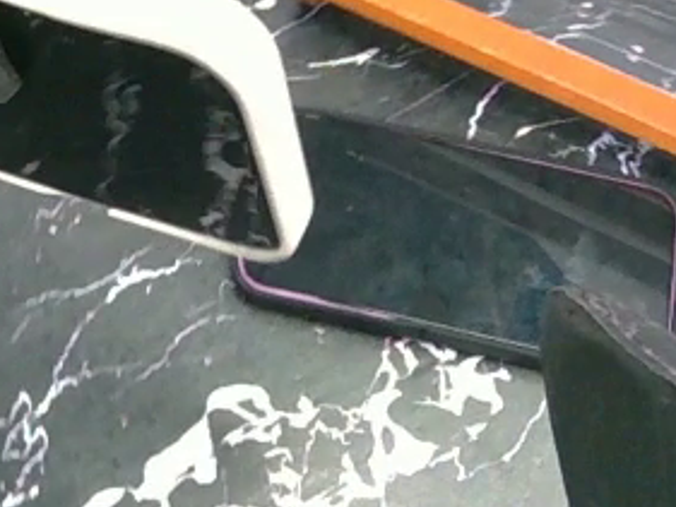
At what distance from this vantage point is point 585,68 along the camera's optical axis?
377 mm

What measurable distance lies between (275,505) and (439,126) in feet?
0.494

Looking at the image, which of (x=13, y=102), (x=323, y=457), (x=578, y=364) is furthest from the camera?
(x=323, y=457)

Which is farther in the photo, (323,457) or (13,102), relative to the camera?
(323,457)

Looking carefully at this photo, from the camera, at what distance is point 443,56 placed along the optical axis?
403mm

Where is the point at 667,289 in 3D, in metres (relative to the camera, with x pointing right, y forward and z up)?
(0.111, 0.359, -0.012)

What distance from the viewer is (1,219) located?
1.194 feet

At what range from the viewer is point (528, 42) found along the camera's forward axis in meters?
0.381

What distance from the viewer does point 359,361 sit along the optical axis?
353 mm

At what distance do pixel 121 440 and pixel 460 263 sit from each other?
0.126 metres

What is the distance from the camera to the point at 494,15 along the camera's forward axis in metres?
0.410

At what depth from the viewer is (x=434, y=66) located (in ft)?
1.317

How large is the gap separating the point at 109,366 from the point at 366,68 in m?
0.148

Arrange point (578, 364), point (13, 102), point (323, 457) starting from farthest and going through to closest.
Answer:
point (323, 457)
point (13, 102)
point (578, 364)

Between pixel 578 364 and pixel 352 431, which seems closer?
pixel 578 364

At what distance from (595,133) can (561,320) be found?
10.46 inches

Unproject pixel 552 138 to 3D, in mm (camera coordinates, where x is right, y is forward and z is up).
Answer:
(80, 391, 44)

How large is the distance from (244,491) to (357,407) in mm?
45

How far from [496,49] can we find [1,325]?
0.199m

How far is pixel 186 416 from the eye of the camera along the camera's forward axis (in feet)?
1.122

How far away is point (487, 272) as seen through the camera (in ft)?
1.170

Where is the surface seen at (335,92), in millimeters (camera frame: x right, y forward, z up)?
(-1, 394, 62)

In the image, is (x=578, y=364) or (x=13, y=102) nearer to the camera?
(x=578, y=364)
